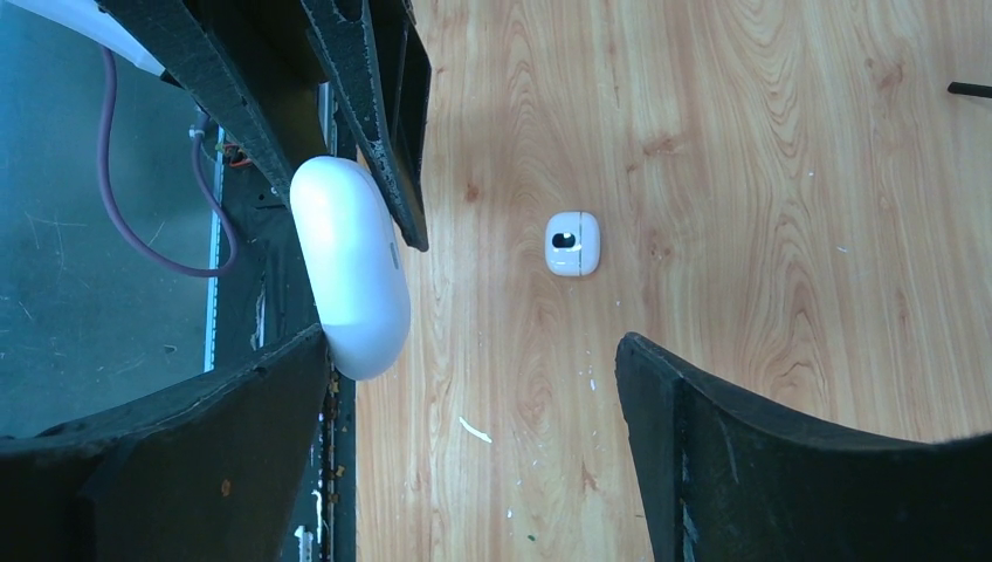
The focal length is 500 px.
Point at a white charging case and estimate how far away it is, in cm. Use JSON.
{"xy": [342, 219], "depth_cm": 13.0}
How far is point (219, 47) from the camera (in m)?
0.137
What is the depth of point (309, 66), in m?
0.171
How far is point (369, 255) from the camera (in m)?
0.134
